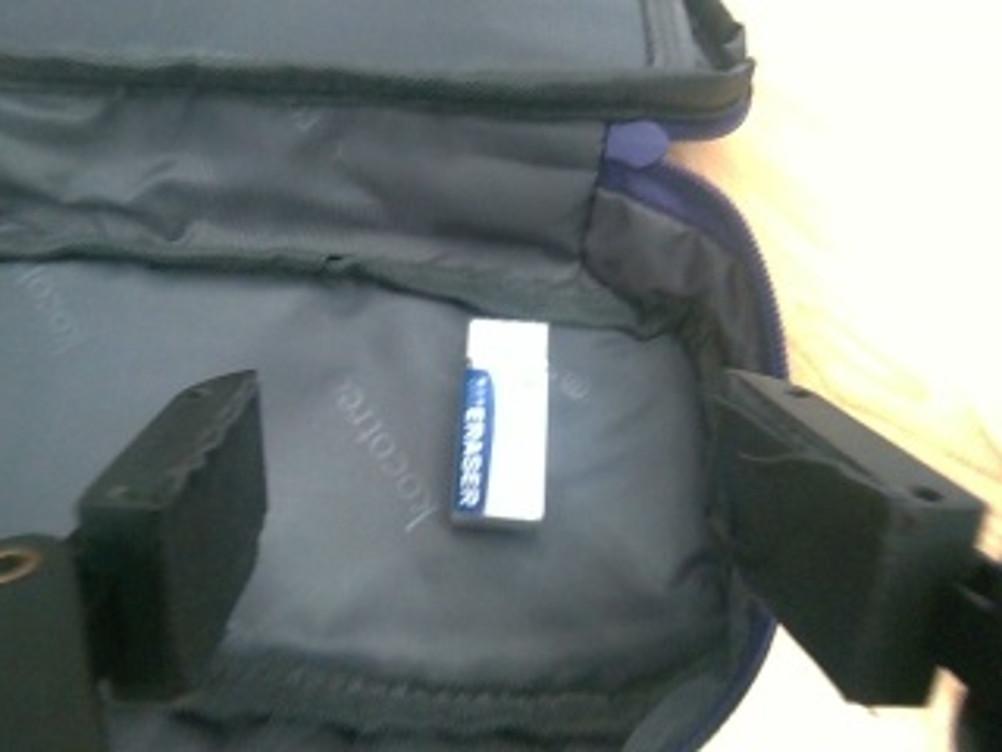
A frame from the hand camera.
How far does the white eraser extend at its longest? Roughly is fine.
4 cm
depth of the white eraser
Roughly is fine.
14 cm
